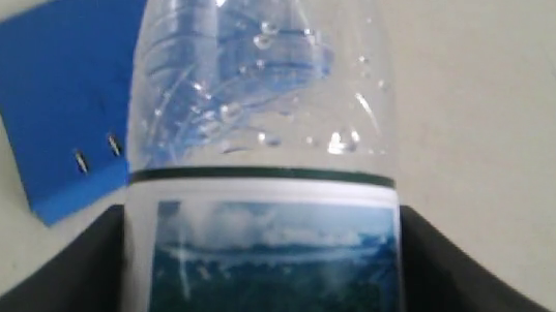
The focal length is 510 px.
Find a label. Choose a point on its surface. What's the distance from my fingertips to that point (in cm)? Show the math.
Where the fingertips would meet: at (260, 240), depth: about 12.0 cm
Label: at (263, 273), depth: about 8.0 cm
Forward = object depth - fingertip depth = 8.0 - 12.0 = -4.0 cm
Right of the fingertips: about 0.1 cm
Down from the fingertips: about -0.6 cm
Distance = sqrt(forward^2 + right^2 + down^2) = sqrt((-4.0)^2 + 0.1^2 + (-0.6)^2) = 4.0 cm
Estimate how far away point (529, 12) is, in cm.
36.9
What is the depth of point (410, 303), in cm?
10.2
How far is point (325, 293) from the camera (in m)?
0.08
